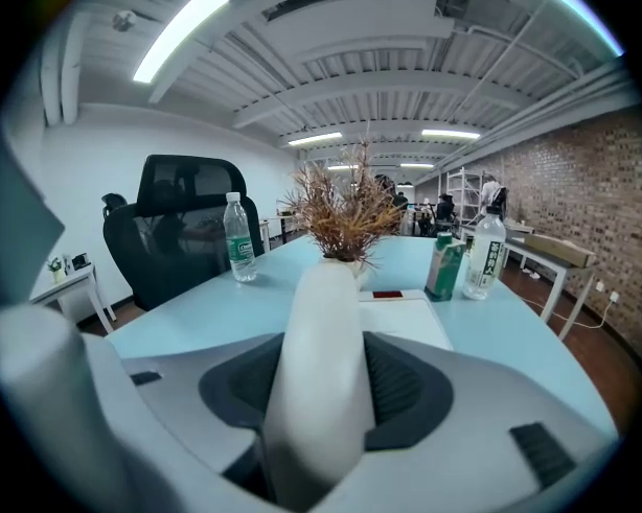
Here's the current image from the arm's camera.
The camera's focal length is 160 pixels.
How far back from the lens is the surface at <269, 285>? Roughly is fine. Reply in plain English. Somewhere near 15 inches.
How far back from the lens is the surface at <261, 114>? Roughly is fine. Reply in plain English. Somewhere near 78 inches.
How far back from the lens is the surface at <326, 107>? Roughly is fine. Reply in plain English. Somewhere near 86 inches.
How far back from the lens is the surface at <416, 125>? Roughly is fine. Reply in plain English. Somewhere near 92 inches.
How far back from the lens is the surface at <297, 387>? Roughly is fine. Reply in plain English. Somewhere near 3 inches.
